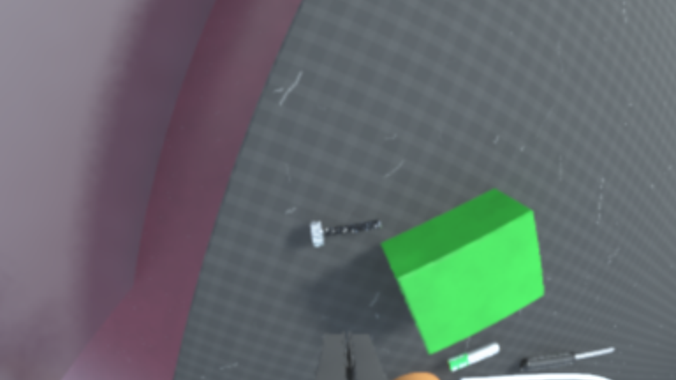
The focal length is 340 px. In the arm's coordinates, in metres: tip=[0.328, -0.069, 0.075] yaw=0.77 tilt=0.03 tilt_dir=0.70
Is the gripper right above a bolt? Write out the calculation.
Bolt: pixel (337, 229)
Going straight down, the gripper lands at: (330, 234)
Gap right in the picture: about 0.003 m
Gap up in the picture: about 0.004 m
Picture right, in the arm's axes = (cos(yaw), sin(yaw)) = (cos(0.77), sin(0.77)) = (0.718, 0.696)
Picture up, in the arm's axes = (-sin(yaw), cos(yaw)) = (-0.696, 0.718)
Move = gap right * picture right + gap up * picture up = 0.003 * (0.718, 0.696) + 0.004 * (-0.696, 0.718) = (-0.001, 0.005) m
Goal = tip + move = (0.328, -0.069) + (-0.001, 0.005) = (0.327, -0.064) m
Length of the move = sqrt((-0.001)^2 + 0.005^2) = 0.005 m
Lined up (within 0.02 m)? 0.005 < 0.02, so yes
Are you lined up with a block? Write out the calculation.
Block: pixel (467, 268)
Going straight down, the gripper lands at: (330, 234)
Gap right in the picture: about 0.071 m
Gap up in the picture: about -0.002 m
Picture right, in the arm's axes = (cos(yaw), sin(yaw)) = (cos(0.77), sin(0.77)) = (0.718, 0.696)
Picture up, in the arm's axes = (-sin(yaw), cos(yaw)) = (-0.696, 0.718)
Move = gap right * picture right + gap up * picture up = 0.071 * (0.718, 0.696) + (-0.002) * (-0.696, 0.718) = (0.052, 0.048) m
Goal = tip + move = (0.328, -0.069) + (0.052, 0.048) = (0.380, -0.021) m
Length of the move = sqrt(0.052^2 + 0.048^2) = 0.071 m
Lined up (within 0.02 m)? 0.071 >= 0.02, so no
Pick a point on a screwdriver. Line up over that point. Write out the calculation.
Screwdriver: pixel (553, 359)
Going straight down, the gripper lands at: (330, 234)
Gap right in the picture: about 0.223 m
Gap up in the picture: about -0.134 m
Picture right, in the arm's axes = (cos(yaw), sin(yaw)) = (cos(0.77), sin(0.77)) = (0.718, 0.696)
Picture up, in the arm's axes = (-sin(yaw), cos(yaw)) = (-0.696, 0.718)
Move = gap right * picture right + gap up * picture up = 0.223 * (0.718, 0.696) + (-0.134) * (-0.696, 0.718) = (0.253, 0.059) m
Goal = tip + move = (0.328, -0.069) + (0.253, 0.059) = (0.581, -0.010) m
Length of the move = sqrt(0.253^2 + 0.059^2) = 0.260 m
Lined up before moving (within 0.02 m)? 0.260 >= 0.02, so no
